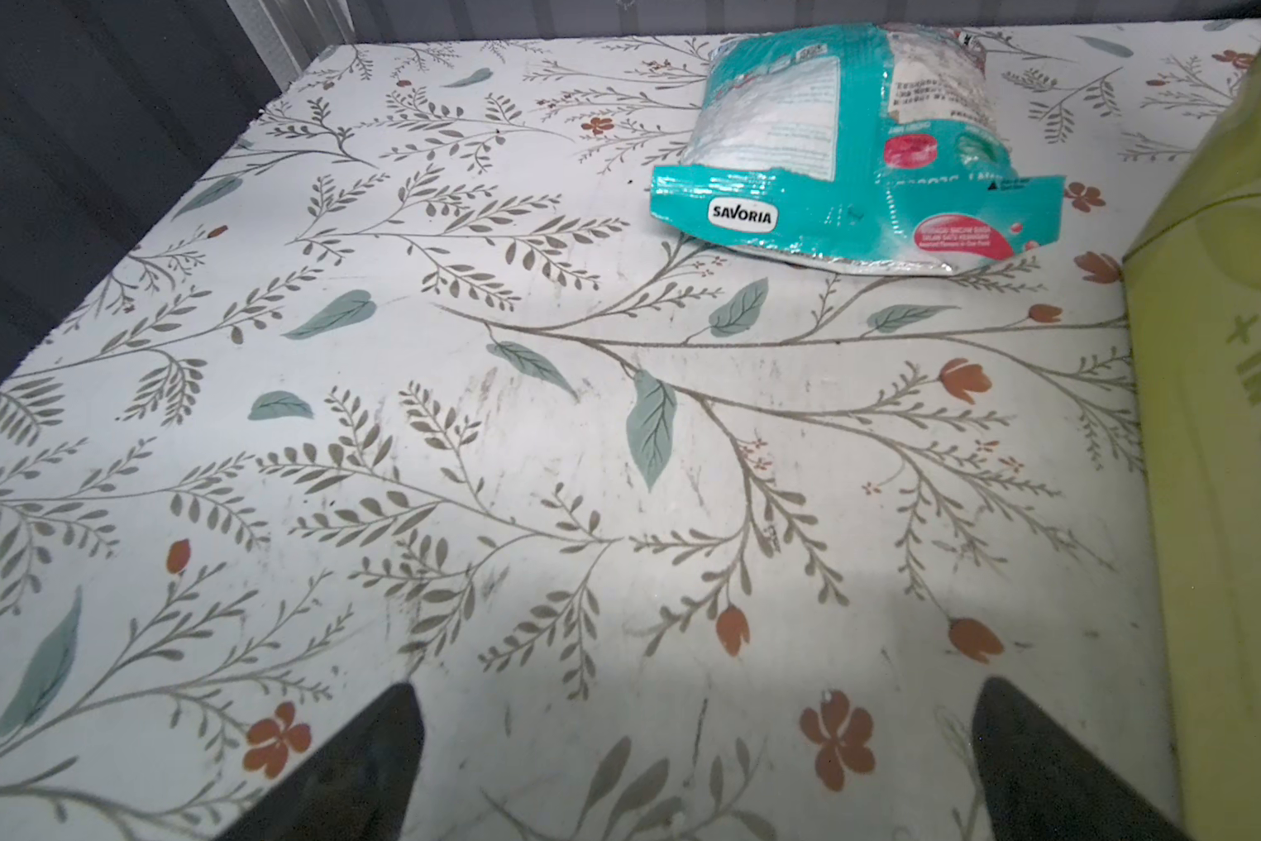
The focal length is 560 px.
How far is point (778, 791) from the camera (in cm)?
11.7
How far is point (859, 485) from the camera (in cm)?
15.6
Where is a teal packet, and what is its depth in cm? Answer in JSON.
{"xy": [841, 165], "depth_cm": 19.4}
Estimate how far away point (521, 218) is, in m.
0.23
